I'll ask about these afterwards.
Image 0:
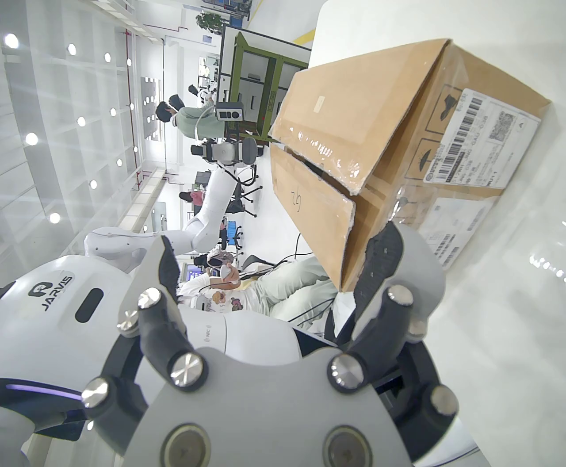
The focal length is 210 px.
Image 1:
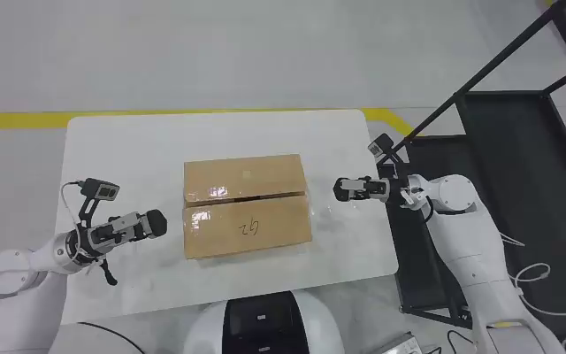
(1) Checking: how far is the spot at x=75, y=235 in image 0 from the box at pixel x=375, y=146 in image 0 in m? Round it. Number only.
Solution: 5.9
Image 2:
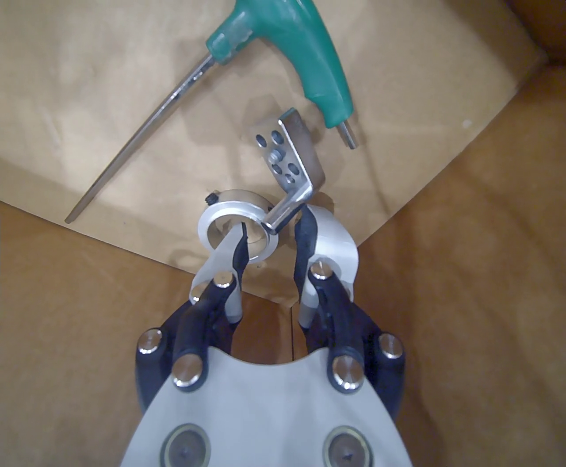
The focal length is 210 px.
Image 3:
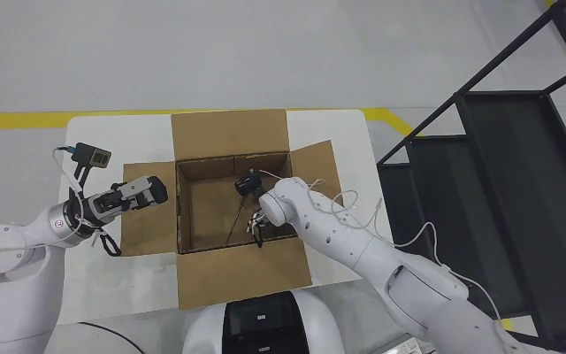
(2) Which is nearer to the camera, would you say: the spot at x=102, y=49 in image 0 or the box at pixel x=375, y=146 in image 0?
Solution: box at pixel x=375, y=146 in image 0
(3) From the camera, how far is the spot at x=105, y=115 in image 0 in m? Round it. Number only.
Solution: 4.8
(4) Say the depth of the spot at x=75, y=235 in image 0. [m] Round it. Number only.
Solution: 4.2
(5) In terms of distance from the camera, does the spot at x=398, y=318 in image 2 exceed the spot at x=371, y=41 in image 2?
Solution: Yes
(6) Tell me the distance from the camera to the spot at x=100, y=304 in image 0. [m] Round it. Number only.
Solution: 0.4
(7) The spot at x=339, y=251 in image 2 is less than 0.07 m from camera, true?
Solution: No
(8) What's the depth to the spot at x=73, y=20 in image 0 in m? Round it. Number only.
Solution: 3.5
